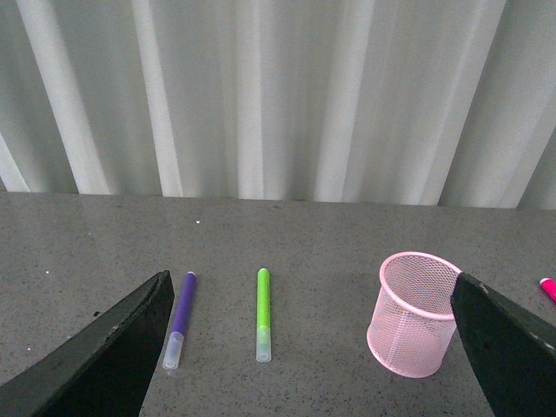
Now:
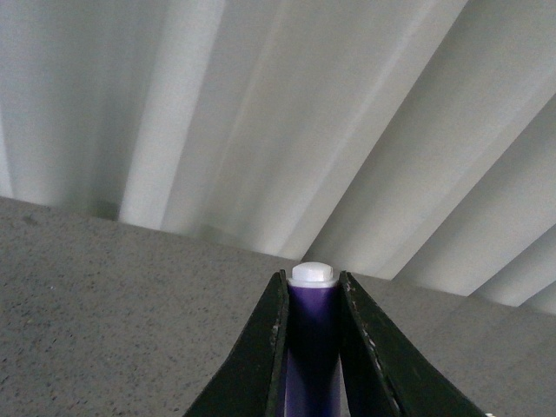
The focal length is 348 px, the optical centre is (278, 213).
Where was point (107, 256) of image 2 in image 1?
[321, 217]
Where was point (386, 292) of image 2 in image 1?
[510, 214]
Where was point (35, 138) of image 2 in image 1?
[274, 162]
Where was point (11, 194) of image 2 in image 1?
[263, 197]
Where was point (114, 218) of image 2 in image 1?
[309, 199]
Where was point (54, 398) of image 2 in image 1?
[330, 269]
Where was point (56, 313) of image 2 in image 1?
[312, 241]
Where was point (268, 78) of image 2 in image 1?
[387, 92]
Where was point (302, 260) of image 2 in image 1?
[438, 204]
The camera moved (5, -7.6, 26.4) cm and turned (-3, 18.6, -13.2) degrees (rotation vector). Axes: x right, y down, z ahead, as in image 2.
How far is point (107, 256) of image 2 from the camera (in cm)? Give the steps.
Match in image 1: (321, 217)
Lens distortion: small
Corrected for the turn = (321, 217) rotated by (3, -18.6, 13.2) degrees = (208, 195)
Parallax in x = 208 - 107 = 101 px
Pixels from centre = 208 - 278 = -70 px
Depth = (focal length * move right - pixels from centre * move ahead) / parallax = (348 * 5 - (-70) * 26.4) / 101 = (1740 - (-1848)) / 101 = 3588 / 101 = 35.5 cm
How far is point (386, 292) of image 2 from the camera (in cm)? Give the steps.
Match in image 1: (510, 214)
Lens distortion: small
Corrected for the turn = (510, 214) rotated by (3, -18.6, 13.2) degrees = (369, 231)
Parallax in y = 231 - 292 = -61 px
Pixels from centre = 231 - 213 = 18 px
Depth = (focal length * move down - pixels from centre * move ahead) / parallax = (348 * (-7.6) - 18 * 26.4) / (-61) = (-2644.8 - 475.2) / (-61) = -3120 / (-61) = 51.1 cm
